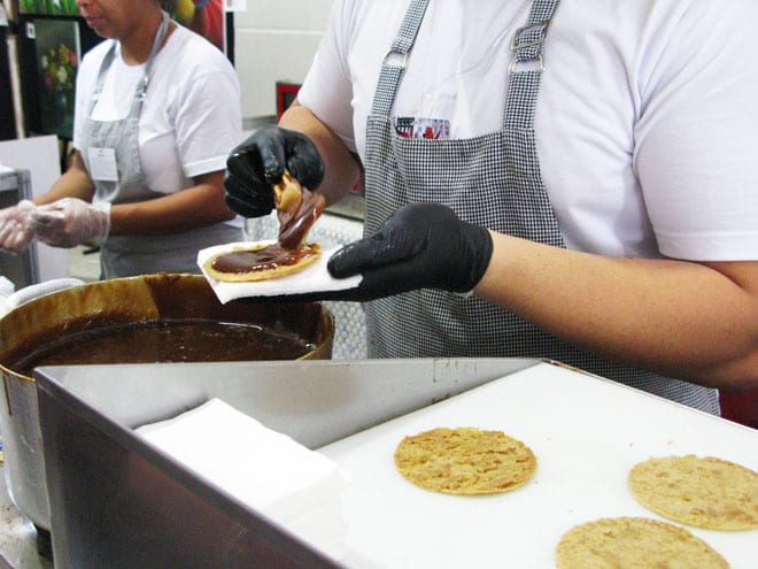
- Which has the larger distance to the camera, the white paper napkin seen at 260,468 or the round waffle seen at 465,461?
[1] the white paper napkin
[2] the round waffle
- 2
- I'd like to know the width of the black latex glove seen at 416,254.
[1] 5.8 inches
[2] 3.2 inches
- 2
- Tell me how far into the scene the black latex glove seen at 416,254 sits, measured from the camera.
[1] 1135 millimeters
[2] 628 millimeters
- 1
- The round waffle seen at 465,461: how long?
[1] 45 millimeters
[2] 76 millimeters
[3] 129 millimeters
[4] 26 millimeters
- 3
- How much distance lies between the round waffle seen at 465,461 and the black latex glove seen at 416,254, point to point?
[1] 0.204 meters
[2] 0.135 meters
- 1
